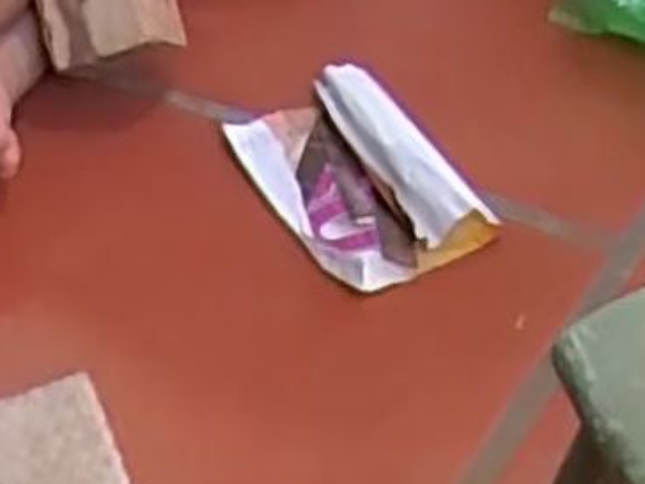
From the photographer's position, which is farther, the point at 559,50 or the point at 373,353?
the point at 559,50

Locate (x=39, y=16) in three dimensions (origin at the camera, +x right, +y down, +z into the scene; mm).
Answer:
(-195, -156, 970)

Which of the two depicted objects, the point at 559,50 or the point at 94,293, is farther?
the point at 559,50

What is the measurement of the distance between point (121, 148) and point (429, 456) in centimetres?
33.2

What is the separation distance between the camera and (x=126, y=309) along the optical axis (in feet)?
2.830

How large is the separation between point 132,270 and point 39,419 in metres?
0.136

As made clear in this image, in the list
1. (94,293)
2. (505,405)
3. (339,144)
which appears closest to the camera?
(505,405)

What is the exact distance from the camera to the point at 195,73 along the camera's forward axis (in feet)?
3.430

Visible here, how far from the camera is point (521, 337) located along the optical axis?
0.807m

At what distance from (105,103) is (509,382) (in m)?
0.383

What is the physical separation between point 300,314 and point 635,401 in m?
0.438

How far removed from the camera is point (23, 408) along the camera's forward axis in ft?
2.551

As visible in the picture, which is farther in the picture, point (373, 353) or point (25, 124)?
point (25, 124)

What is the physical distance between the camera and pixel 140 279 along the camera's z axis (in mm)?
872

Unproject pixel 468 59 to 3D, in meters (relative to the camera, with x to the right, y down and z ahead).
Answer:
(0.110, -0.138, 1.047)

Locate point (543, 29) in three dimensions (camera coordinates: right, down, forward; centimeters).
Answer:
(16.6, -15.9, 103.7)

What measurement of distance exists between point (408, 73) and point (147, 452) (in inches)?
15.60

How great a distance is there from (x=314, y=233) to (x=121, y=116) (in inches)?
7.56

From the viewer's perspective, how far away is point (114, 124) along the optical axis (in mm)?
988

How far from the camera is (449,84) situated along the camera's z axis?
1.051m

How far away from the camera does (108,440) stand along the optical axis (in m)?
0.761

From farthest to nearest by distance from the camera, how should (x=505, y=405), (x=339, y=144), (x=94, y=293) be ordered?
(x=339, y=144)
(x=94, y=293)
(x=505, y=405)

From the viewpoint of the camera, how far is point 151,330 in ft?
2.799
